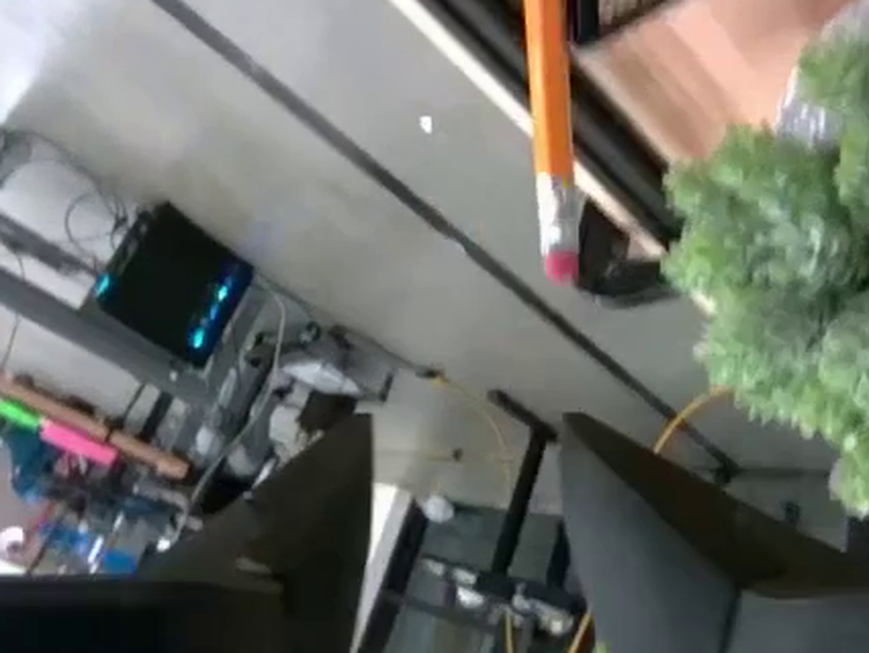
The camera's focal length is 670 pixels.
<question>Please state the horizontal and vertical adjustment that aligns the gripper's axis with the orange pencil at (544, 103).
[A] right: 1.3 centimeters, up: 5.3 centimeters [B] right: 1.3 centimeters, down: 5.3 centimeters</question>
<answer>[A] right: 1.3 centimeters, up: 5.3 centimeters</answer>
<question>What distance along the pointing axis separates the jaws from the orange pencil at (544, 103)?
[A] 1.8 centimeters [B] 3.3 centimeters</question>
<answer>[B] 3.3 centimeters</answer>
